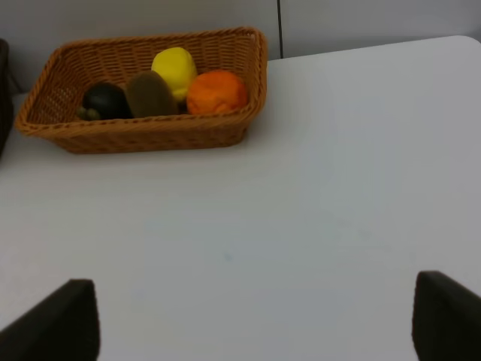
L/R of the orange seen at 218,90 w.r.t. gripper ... left
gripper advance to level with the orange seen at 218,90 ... 419 mm
